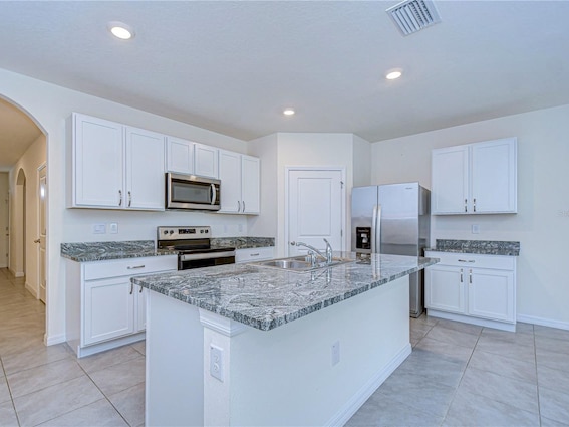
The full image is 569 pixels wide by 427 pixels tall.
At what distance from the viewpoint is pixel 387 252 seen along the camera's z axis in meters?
3.80

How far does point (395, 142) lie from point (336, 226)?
1644 millimetres

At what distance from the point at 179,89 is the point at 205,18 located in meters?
1.11

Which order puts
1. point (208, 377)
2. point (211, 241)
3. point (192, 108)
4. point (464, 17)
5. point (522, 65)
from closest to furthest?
point (208, 377) → point (464, 17) → point (522, 65) → point (192, 108) → point (211, 241)

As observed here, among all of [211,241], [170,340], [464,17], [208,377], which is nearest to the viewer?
[208,377]

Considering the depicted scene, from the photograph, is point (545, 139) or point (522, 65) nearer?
point (522, 65)

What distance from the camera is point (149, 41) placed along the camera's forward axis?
6.81ft

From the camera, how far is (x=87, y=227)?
9.68 ft

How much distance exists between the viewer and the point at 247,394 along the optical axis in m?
1.12

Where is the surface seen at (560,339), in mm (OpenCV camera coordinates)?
(2780, 1267, 3093)

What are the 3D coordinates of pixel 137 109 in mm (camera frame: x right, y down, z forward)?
(-1699, -1207, 3339)

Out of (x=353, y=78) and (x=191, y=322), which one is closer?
(x=191, y=322)

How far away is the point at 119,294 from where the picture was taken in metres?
2.66

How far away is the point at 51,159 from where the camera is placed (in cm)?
274

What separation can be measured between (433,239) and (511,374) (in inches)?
82.6

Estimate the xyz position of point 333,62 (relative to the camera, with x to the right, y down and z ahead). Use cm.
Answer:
(39, -122, 241)

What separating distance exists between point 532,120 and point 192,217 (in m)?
4.32

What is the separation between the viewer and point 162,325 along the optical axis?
145 centimetres

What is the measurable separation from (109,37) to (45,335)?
2.75 metres

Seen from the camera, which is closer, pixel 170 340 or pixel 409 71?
pixel 170 340

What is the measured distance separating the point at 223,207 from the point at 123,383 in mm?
2325

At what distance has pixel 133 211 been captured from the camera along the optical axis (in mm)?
3303

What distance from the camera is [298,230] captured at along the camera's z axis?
432cm
